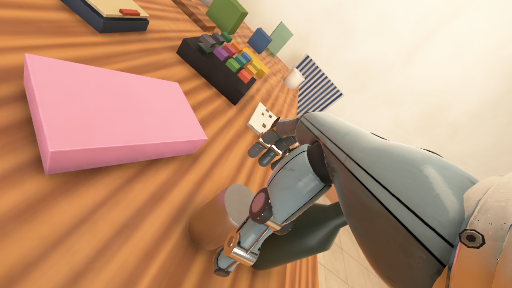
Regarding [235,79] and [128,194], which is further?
[235,79]

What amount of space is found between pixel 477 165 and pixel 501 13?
134.8 centimetres

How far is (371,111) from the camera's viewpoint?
6.023ft

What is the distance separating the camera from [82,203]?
0.725 feet

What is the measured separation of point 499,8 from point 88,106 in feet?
7.634

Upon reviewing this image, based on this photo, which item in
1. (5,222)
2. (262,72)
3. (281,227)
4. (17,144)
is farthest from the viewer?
(262,72)

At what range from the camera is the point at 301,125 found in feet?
0.453

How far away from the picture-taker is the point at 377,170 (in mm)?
65

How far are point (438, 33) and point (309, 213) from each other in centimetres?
198.3

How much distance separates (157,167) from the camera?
0.308 meters

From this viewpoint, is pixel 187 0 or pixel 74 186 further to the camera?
pixel 187 0

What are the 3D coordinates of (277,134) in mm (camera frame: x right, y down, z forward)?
(24, -10, 212)

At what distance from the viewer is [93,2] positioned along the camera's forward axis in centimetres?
36.9

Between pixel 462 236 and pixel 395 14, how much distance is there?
197.9 cm

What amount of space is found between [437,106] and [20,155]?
240.9 centimetres

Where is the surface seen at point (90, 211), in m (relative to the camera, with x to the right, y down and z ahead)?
(-0.191, 0.078, 0.222)

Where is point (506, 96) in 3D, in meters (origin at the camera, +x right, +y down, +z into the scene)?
(2.033, -0.386, 1.560)

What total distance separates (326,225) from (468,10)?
2.060 m

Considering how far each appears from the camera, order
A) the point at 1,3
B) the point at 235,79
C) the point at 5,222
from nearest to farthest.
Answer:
the point at 5,222, the point at 1,3, the point at 235,79

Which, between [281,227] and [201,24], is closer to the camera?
[281,227]

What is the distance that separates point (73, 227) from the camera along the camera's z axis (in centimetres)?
20.5

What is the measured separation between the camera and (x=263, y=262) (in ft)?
0.976

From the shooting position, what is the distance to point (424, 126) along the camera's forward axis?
180.9 centimetres
